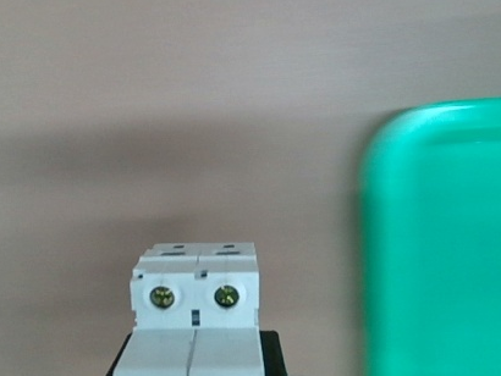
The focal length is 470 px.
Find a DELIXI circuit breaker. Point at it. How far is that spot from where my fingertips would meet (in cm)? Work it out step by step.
Where the fingertips would meet: pixel (201, 357), depth: about 16.4 cm
DELIXI circuit breaker: pixel (190, 366), depth: about 11.4 cm
Ahead = object depth - fingertip depth = 11.4 - 16.4 = -5.0 cm
Right of the fingertips: about 0.1 cm
Down from the fingertips: about -1.6 cm
Straight-line distance = sqrt(ahead^2 + right^2 + down^2) = sqrt((-5.0)^2 + 0.1^2 + (-1.6)^2) = 5.3 cm
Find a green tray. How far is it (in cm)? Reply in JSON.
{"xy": [491, 195], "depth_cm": 25.8}
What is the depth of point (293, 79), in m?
0.25
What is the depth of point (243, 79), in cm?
25.1
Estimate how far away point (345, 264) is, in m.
0.27
